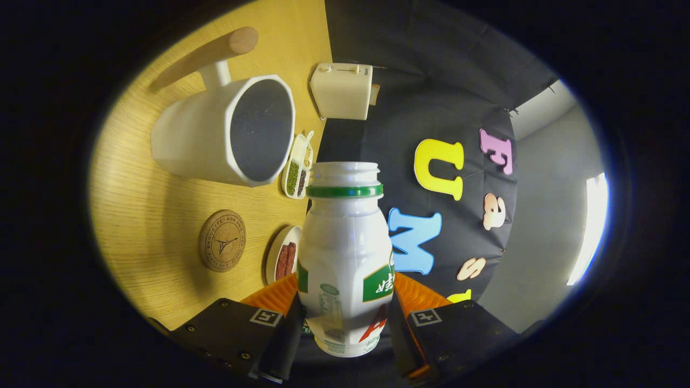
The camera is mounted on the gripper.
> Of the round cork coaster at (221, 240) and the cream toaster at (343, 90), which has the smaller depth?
The round cork coaster
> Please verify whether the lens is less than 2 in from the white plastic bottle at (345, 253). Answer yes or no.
No
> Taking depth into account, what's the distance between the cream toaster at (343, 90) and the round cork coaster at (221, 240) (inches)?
17.2 in
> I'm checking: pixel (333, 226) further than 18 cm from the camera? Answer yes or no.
No
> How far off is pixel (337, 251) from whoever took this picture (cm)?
7.9 cm
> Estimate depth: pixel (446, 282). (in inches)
28.6 in
